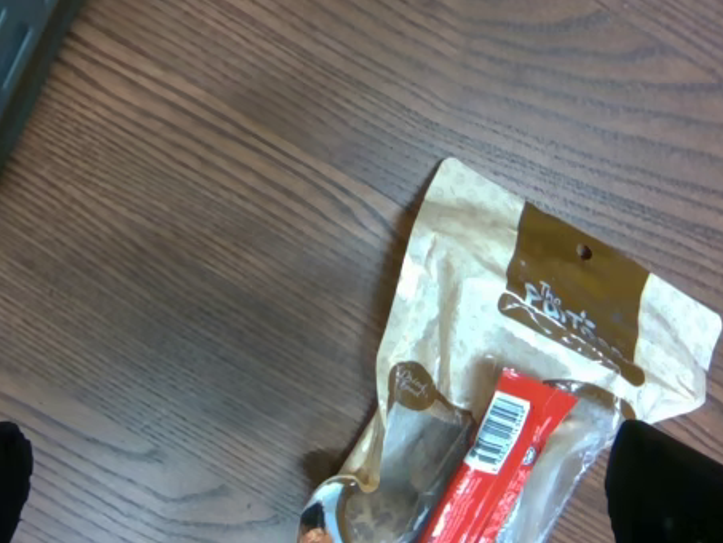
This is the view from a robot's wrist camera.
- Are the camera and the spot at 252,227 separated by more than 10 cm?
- Yes
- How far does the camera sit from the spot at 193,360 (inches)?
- The spot at 193,360 sits about 9.7 in away.
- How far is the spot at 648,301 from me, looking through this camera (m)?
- About 0.256 m from the camera.
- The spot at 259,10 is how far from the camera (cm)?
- Close to 23.3 cm.
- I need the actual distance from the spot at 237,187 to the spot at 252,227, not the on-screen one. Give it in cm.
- ~2.0 cm
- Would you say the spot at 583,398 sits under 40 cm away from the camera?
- Yes
